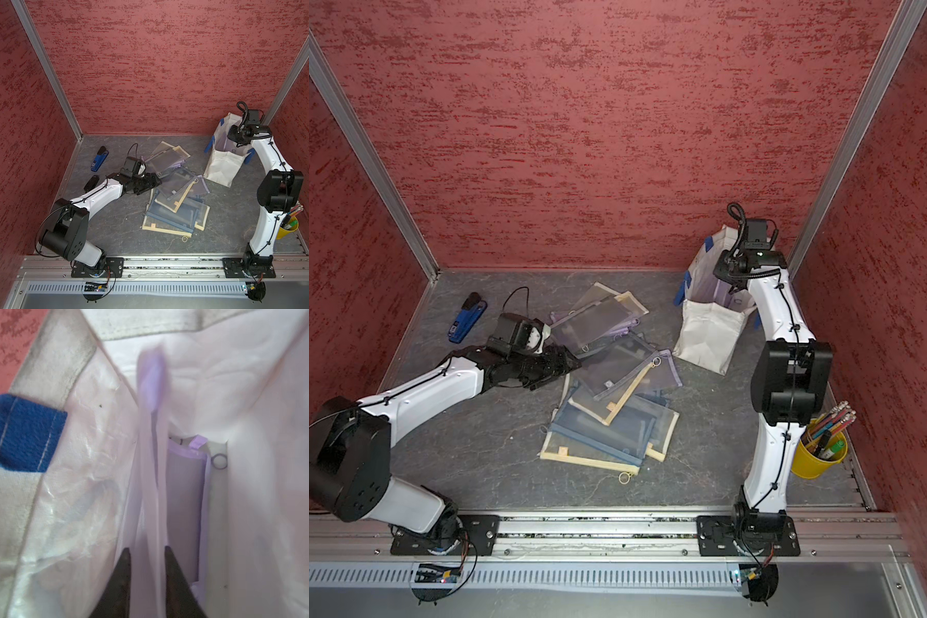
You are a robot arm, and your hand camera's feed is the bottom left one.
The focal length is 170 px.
1. Determine the distance from the canvas bag at (66, 362) to the point at (99, 344).
A) 4.6 cm
B) 13.9 cm
C) 2.7 cm
D) 8.0 cm
C
2. Compute the depth of the canvas bag at (66, 362) in camera coordinates.
A) 9.9 cm
B) 4.5 cm
C) 21.8 cm
A
3. Any idea how far the point at (75, 480) is from the point at (300, 419)?
A) 22.0 cm
B) 15.1 cm
B
4. Note to self: check how much farther the point at (227, 417) is from the camera than the point at (119, 594).
A) 8.6 cm
B) 13.7 cm
C) 21.8 cm
D) 34.6 cm
B
5. the depth at the point at (75, 480)?
A) 12.7 cm
B) 26.3 cm
A
6. Quick one: depth of the point at (133, 346)?
A) 7.4 cm
B) 11.1 cm
B
